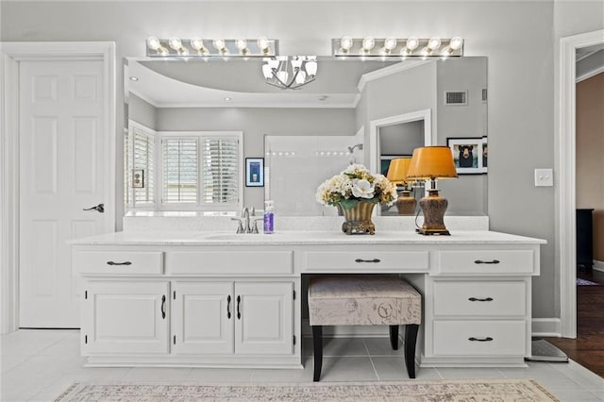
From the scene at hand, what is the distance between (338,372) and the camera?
229 cm

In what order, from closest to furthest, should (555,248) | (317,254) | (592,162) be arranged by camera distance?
1. (317,254)
2. (555,248)
3. (592,162)

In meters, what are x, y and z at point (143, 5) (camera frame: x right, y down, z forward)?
(-1.14, -1.41, 2.92)

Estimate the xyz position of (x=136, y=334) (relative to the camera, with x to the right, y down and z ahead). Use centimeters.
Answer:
(-94, 76, 231)

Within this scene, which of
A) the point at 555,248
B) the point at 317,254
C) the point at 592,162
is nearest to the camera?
the point at 317,254

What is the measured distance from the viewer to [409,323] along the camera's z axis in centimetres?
218

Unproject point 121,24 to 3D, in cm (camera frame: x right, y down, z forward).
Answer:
(-130, -127, 293)

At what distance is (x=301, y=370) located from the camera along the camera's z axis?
2.31m

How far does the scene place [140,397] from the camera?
200 centimetres

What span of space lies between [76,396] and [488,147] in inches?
114

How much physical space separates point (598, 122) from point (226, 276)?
5.43m

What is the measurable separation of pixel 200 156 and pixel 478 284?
6.46ft

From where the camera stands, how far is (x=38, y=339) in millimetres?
2807

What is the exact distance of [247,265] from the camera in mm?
2266

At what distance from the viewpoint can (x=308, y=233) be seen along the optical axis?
106 inches

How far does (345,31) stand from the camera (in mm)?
2906

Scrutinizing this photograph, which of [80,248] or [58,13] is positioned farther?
[58,13]

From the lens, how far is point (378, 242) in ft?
7.43

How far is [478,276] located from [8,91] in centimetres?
343

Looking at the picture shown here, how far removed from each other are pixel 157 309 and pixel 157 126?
1292 mm

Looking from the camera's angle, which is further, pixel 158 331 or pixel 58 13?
pixel 58 13

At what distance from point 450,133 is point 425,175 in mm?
506

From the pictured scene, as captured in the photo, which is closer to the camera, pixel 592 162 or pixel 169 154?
pixel 169 154
